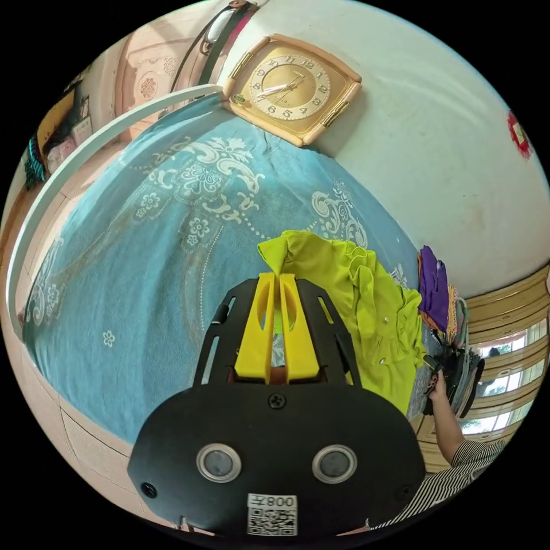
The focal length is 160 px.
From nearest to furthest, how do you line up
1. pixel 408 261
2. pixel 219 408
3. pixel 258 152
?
pixel 219 408 → pixel 258 152 → pixel 408 261

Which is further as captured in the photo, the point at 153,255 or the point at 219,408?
the point at 153,255

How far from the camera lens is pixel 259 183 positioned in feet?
1.308

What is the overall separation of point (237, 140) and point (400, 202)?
86.7cm

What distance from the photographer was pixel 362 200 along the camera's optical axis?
0.645m

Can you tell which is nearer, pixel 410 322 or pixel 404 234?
pixel 410 322

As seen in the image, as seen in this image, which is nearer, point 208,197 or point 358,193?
point 208,197

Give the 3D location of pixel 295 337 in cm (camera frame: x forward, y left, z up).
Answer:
(7.7, -0.9, -2.8)

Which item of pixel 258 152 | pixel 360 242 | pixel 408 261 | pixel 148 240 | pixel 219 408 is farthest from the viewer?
pixel 408 261

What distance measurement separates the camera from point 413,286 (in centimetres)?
70.9

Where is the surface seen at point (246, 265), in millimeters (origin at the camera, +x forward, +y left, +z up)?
(331, 66, 32)

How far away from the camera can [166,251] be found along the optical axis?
0.863ft

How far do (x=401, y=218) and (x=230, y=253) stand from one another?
1007 mm

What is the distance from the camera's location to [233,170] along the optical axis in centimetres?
37.2

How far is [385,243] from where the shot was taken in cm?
64.0

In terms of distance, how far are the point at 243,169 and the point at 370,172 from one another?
2.179ft

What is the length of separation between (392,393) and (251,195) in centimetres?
85.0

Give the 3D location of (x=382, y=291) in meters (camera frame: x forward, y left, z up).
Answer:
(0.517, -0.387, -0.041)

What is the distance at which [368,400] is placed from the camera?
0.045 meters

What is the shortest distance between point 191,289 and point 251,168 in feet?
1.235

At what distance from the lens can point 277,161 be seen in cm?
45.4

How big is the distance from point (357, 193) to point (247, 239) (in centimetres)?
61.8

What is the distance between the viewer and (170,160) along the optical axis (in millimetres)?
289
